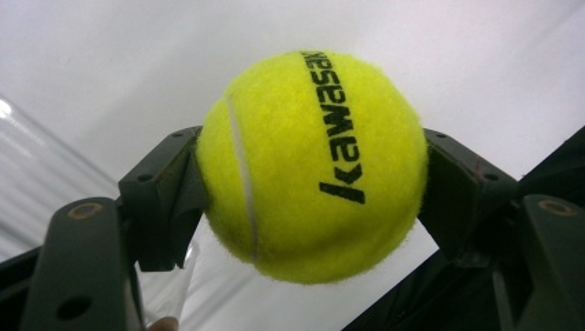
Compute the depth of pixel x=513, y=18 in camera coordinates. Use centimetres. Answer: 18.7
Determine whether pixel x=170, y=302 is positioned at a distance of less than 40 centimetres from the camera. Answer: yes
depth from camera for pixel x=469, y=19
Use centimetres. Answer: 18.3
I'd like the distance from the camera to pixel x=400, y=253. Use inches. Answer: 8.8
